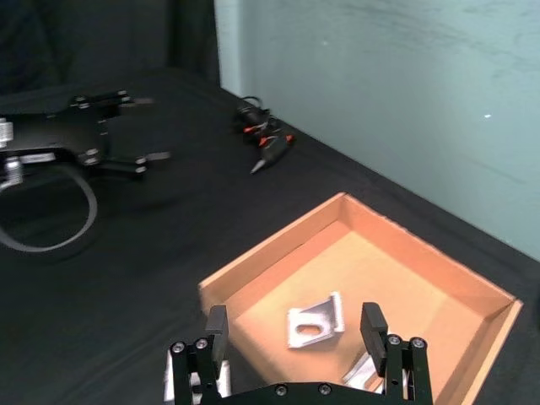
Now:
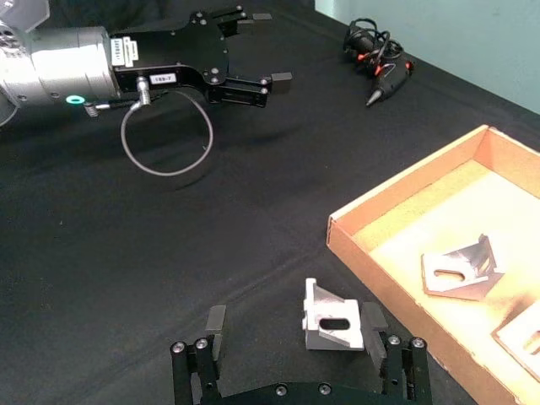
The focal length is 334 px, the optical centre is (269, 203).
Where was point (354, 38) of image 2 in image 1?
[242, 113]
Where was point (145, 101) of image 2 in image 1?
[16, 180]
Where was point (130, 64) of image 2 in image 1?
[2, 145]
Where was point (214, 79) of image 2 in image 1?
[89, 160]
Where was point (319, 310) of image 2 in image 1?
hidden
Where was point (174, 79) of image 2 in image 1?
[49, 158]
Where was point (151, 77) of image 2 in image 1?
[24, 157]
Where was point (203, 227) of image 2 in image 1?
[80, 301]
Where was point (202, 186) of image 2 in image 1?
[84, 258]
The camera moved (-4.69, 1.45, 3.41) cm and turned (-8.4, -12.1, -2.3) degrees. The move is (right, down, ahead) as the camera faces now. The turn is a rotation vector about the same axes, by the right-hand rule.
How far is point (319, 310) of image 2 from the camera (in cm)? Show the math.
In image 1: hidden, so can't triangulate
Depth by eye ≈ 24.1 cm
